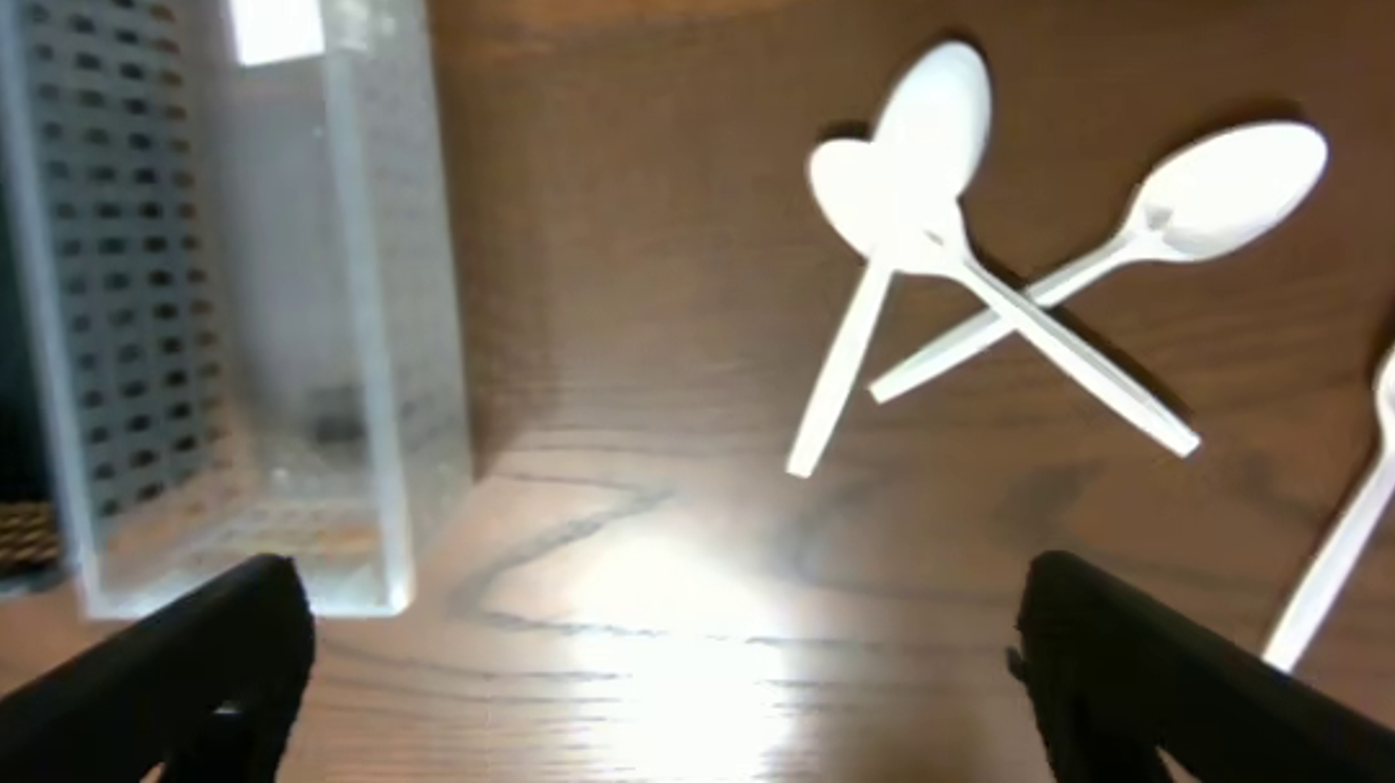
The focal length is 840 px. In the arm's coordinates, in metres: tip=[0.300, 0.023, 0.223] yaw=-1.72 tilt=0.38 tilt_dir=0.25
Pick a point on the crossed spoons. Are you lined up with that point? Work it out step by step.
Crossed spoons: pixel (949, 262)
Spot straight below the gripper: (744, 353)
Error right in the image ≈ 0.075 m
Error up in the image ≈ 0.037 m
Image right, in the arm's axes = (cos(yaw), sin(yaw)) = (cos(-1.72), sin(-1.72)) = (-0.149, -0.989)
Image up, in the arm's axes = (-sin(yaw), cos(yaw)) = (0.989, -0.149)
Move = error right · image right + error up · image up = 0.075 · (-0.149, -0.989) + 0.037 · (0.989, -0.149) = (0.025, -0.080) m
Target = tip + move = (0.300, 0.023) + (0.025, -0.080) = (0.325, -0.057) m
Length of the move = √(0.025² + (-0.080)²) = 0.084 m
Lined up (within 0.02 m)? 0.084 ≥ 0.02, so no
